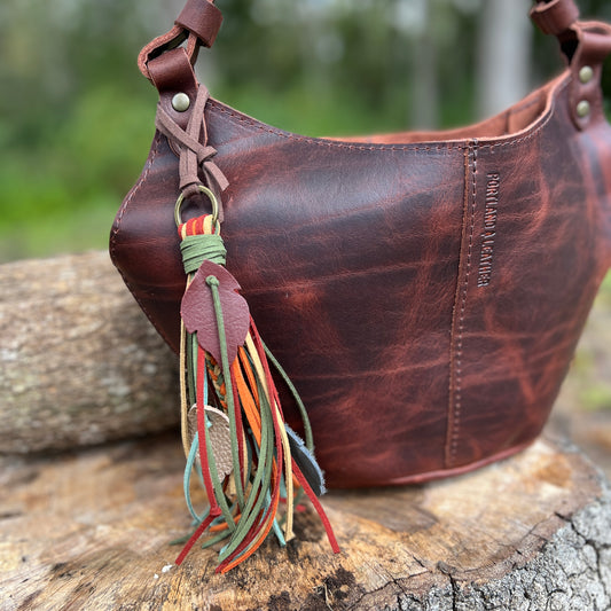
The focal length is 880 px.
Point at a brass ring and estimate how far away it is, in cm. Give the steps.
Pixel: (211, 201)
Edge pixels: (174, 209), (218, 202)
Span in pixels = sqrt((218 - 174)**2 + (209 - 202)**2) = 45 px
Real span ~ 2.4 cm
Distance from the camera = focal length * real span / span in pixels = 880 * 2.4 / 45 = 46.9 cm
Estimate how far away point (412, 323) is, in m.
0.532
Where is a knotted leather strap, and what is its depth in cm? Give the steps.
Pixel: (193, 148)
Edge pixels: (198, 86), (220, 219)
Span in pixels = sqrt((220 - 198)**2 + (219 - 86)**2) = 135 px
Real span ~ 7.5 cm
Distance from the camera = focal length * real span / span in pixels = 880 * 7.5 / 135 = 48.9 cm
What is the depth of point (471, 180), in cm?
51.2
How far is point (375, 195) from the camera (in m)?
0.505
